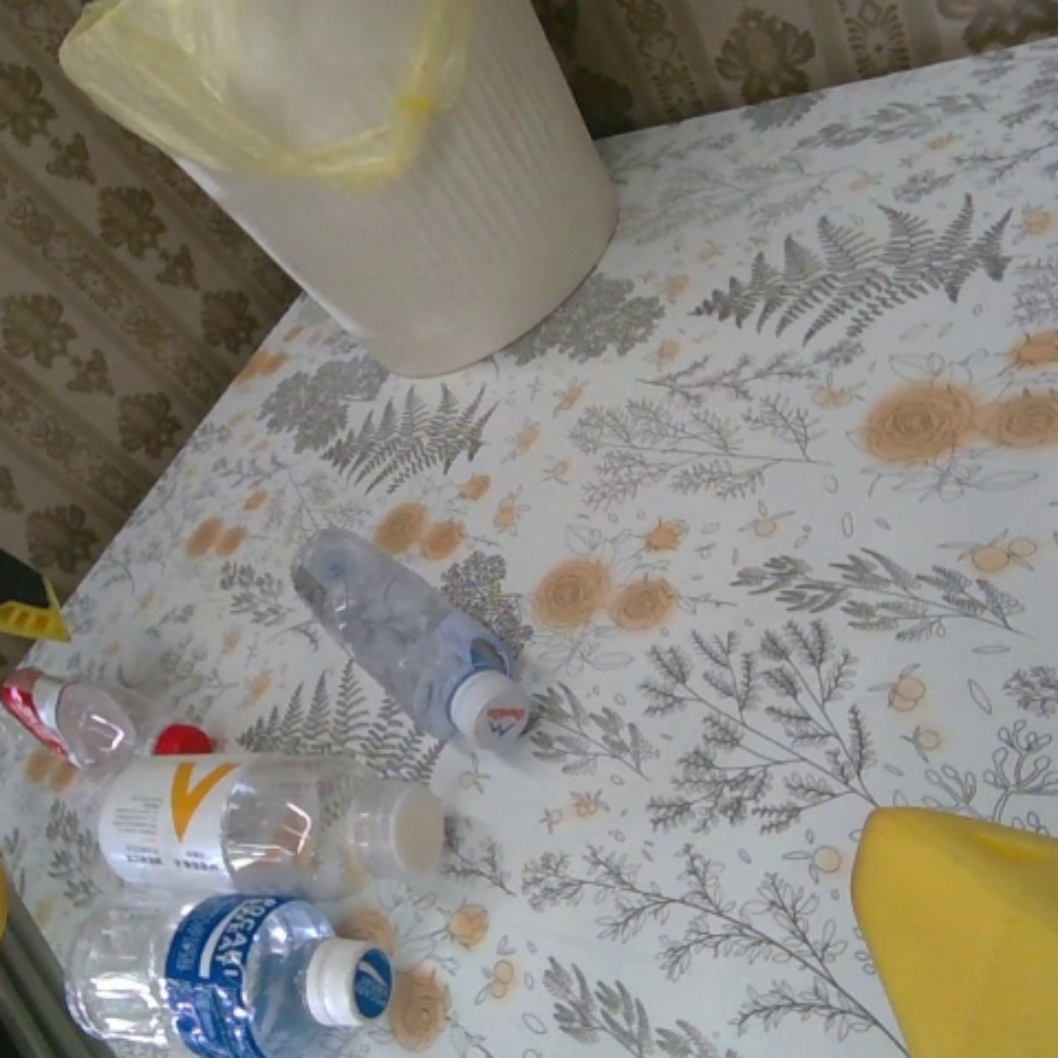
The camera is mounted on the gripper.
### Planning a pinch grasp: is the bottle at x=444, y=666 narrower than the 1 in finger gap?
no

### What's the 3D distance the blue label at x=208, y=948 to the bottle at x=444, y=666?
about 6.0 in

